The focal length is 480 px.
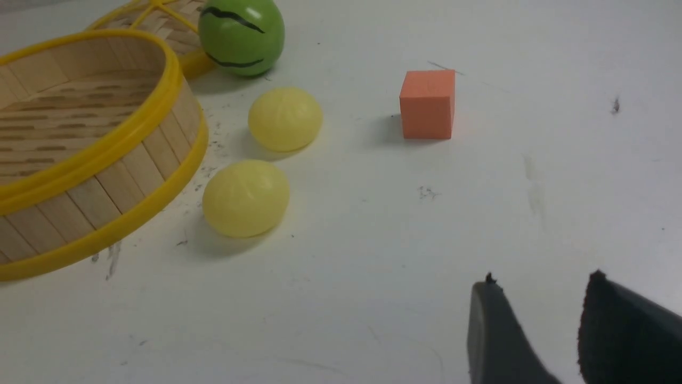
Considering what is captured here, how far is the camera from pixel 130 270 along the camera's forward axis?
0.310 metres

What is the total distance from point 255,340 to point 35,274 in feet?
0.565

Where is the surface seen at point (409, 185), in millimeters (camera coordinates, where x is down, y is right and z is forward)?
(-10, 39, 316)

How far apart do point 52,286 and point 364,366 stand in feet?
0.708

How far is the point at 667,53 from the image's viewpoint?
36.1 cm

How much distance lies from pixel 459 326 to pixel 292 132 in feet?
0.607

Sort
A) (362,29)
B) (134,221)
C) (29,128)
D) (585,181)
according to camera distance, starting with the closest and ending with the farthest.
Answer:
(585,181) < (134,221) < (29,128) < (362,29)

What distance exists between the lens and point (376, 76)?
416 mm

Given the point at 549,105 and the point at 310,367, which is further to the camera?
the point at 549,105

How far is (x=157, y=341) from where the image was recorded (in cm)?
26.8

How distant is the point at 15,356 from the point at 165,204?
4.97 inches

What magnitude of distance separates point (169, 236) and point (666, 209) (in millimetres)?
300

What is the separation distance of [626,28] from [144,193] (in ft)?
1.292

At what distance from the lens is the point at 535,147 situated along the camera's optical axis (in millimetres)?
318

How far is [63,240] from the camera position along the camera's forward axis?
31.2cm

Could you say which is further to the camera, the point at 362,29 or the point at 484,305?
the point at 362,29

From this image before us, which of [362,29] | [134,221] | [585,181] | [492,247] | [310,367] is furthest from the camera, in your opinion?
[362,29]

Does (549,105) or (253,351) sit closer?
(253,351)

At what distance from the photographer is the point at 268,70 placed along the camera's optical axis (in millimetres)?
458

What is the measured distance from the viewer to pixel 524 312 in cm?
23.8

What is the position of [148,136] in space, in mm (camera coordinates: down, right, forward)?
(-42, -133, 319)

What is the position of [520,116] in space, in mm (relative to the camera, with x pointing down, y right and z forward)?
(-60, 120, 343)

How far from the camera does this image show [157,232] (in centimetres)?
33.0
